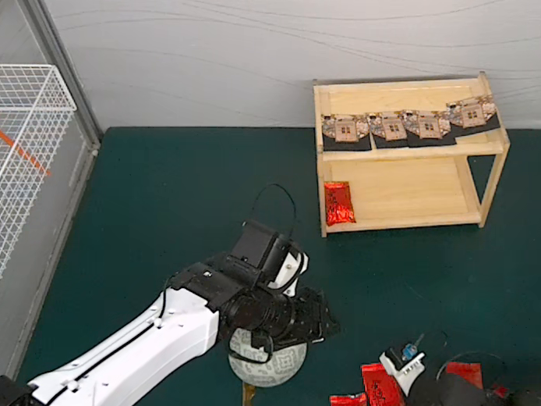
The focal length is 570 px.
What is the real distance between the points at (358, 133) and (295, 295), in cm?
30.7
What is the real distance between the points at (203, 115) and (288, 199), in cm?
55.6
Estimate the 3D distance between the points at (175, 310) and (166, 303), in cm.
1.1
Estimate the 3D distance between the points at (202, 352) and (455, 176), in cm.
69.8
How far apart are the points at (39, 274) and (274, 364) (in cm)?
50.4
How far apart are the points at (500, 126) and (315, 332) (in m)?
0.451
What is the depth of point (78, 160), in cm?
122.0
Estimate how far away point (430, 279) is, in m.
1.026
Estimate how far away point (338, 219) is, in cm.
104.0
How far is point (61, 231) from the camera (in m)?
1.136
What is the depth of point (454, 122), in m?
0.962
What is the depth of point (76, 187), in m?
1.200
